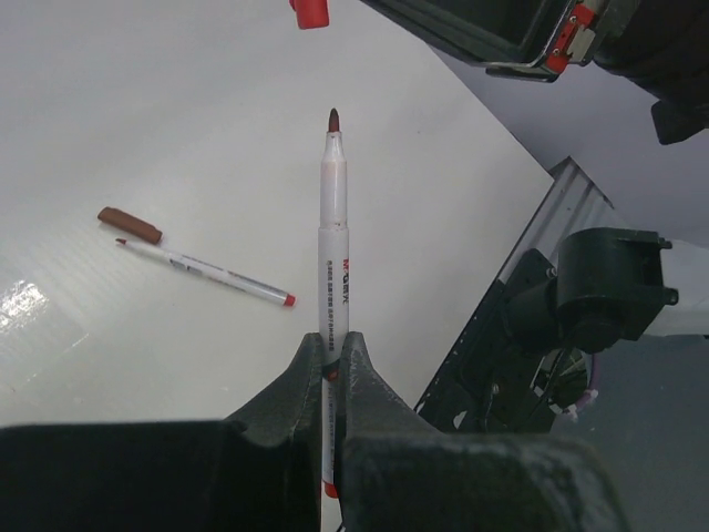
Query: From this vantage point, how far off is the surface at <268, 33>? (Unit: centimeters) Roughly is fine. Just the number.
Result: 45
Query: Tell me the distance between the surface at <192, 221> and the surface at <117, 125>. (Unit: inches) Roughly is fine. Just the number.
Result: 4
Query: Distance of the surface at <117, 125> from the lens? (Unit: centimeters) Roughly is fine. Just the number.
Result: 34
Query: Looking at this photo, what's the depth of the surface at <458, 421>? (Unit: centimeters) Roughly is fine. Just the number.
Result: 37
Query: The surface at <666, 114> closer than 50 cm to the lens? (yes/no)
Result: Yes.
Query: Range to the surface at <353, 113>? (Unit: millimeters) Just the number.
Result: 458
